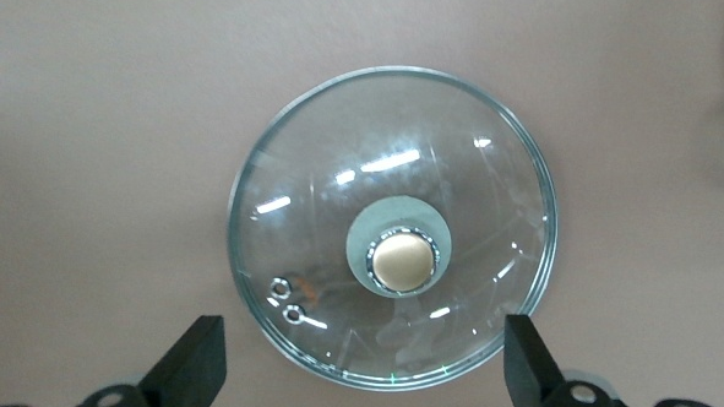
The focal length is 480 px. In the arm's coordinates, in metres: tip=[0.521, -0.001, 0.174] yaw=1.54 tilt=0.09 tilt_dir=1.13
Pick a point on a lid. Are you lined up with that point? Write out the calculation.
Lid: pixel (393, 205)
Spot straight below the gripper: (363, 227)
Error right in the image ≈ 0.020 m
Error up in the image ≈ 0.012 m
Image right, in the arm's axes = (cos(yaw), sin(yaw)) = (cos(1.54), sin(1.54)) = (0.031, 1.000)
Image up, in the arm's axes = (-sin(yaw), cos(yaw)) = (-1.000, 0.031)
Move = error right × image right + error up × image up = 0.020 × (0.031, 1.000) + 0.012 × (-1.000, 0.031) = (-0.011, 0.020) m
Goal = tip + move = (0.521, -0.001) + (-0.011, 0.020) = (0.510, 0.019) m
Distance to move = √((-0.011)² + 0.020²) = 0.023 m
Lined up (within 0.02 m)? 0.023 ≥ 0.02, so no
